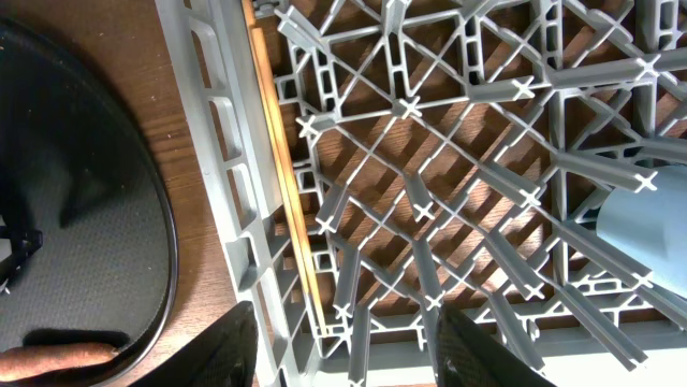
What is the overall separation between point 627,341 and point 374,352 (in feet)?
0.588

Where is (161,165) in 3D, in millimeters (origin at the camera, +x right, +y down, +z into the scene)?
(-152, -24, 296)

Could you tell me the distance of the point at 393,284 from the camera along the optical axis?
0.889 ft

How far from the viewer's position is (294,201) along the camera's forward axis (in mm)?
261

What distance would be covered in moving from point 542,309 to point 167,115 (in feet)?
1.116

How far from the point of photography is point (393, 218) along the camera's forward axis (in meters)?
0.282

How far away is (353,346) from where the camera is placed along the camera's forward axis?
0.245 m

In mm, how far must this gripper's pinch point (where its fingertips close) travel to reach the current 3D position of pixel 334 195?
153

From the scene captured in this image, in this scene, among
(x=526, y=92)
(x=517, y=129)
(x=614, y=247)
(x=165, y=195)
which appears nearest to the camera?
(x=526, y=92)

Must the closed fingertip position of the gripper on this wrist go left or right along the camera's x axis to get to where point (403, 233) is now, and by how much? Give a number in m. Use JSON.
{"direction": "right", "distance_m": 0.049}

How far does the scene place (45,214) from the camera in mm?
317

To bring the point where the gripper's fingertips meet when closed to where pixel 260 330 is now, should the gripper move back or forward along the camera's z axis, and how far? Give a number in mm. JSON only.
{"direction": "forward", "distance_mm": 110}

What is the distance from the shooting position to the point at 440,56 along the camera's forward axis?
0.230m

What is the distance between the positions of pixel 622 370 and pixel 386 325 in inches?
7.94

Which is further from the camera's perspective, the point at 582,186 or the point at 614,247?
the point at 582,186

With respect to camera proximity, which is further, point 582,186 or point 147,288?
point 147,288

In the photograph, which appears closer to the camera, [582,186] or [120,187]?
[582,186]

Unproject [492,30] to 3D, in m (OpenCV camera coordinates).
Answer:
(0.100, -0.107, 0.228)

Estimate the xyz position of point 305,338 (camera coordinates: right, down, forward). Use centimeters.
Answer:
(-3.0, 12.3, 29.4)

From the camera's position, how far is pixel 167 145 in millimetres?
290

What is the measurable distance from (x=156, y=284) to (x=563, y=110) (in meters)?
0.361

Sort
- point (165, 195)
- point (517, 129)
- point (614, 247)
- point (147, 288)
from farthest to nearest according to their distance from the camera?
point (147, 288)
point (165, 195)
point (517, 129)
point (614, 247)

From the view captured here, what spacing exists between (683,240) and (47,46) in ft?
1.450

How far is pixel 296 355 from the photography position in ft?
0.897

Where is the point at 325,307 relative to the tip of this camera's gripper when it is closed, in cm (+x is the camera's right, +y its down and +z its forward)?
(-1.3, 6.5, 20.8)

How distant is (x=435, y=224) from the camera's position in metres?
0.268

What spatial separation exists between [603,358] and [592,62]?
0.723ft
